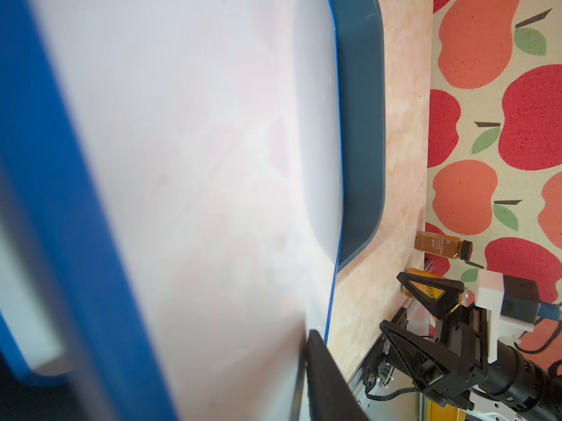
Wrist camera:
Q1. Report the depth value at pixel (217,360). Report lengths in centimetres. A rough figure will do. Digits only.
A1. 12

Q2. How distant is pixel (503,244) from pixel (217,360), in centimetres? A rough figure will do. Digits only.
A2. 74

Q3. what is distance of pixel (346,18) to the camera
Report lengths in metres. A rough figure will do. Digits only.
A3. 0.23

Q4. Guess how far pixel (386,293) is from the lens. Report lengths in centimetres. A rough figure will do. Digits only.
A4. 51

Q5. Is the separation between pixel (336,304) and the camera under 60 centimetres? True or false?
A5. true

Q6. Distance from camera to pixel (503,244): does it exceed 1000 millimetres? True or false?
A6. false

